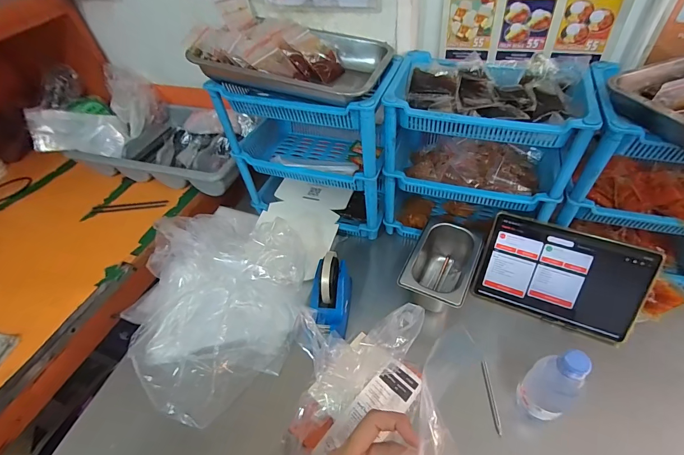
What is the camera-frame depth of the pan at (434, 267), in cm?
63.3
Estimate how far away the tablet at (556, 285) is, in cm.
58.8
